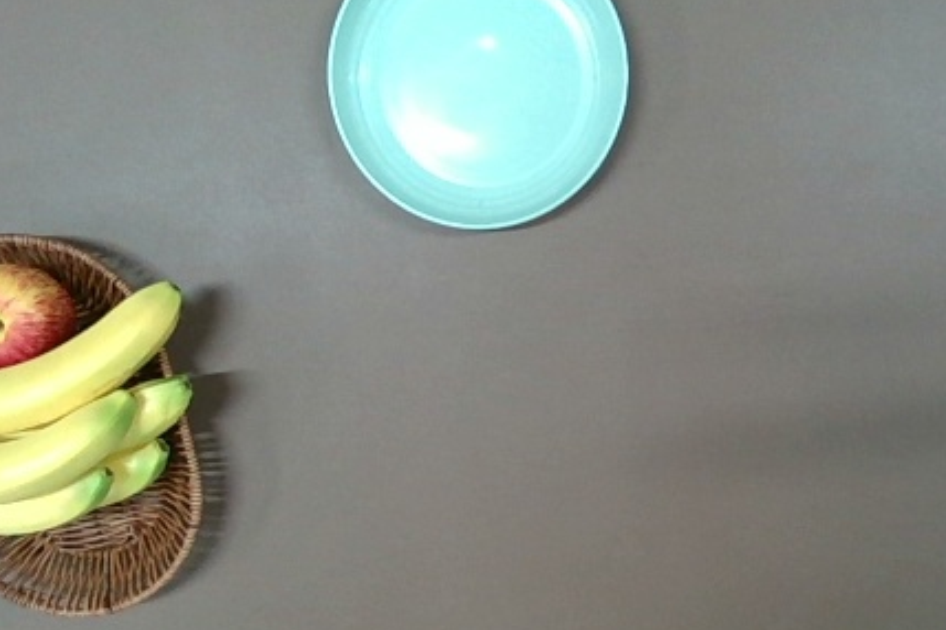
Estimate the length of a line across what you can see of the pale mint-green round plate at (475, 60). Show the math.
True size: about 19.8 cm
Edges: (329, 72), (627, 72)
Size in pixels = 627 - 329 = 298 px
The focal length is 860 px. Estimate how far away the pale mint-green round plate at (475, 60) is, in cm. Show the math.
Depth = focal length * true size / size in pixels = 860 * 19.8 / 298 = 57.1 cm
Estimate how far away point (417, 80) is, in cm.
58.1
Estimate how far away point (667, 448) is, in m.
0.630
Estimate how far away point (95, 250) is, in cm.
60.9
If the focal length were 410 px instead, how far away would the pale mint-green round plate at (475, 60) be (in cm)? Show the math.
Depth = focal length * true size / size in pixels = 410 * 19.8 / 298 = 27.2 cm
